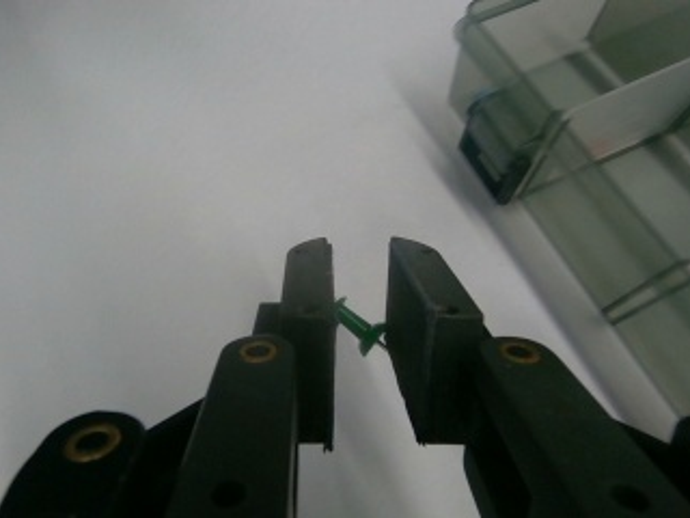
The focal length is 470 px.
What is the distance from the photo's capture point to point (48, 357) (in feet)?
0.47

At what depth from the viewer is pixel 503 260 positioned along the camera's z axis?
156 millimetres

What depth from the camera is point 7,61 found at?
7.73 inches

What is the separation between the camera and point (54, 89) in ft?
0.62

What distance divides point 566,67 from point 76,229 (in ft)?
0.64

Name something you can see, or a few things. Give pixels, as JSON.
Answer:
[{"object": "small green pin", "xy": [359, 324]}]

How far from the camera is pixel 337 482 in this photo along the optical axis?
130 mm

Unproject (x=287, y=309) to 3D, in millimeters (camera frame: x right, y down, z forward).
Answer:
(-10, 9, 79)

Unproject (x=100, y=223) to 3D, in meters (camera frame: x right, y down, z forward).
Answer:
(-0.088, -0.013, 0.164)

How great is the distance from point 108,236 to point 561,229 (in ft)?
0.49

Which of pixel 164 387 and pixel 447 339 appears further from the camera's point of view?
pixel 164 387

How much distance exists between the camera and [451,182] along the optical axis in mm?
168

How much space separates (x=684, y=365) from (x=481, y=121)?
0.277 feet

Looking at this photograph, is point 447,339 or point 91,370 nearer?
point 447,339

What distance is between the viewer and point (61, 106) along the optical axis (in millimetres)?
185

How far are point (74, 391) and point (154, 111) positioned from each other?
0.11 metres

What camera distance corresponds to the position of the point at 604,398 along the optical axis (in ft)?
0.46

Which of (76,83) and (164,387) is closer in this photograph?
(164,387)
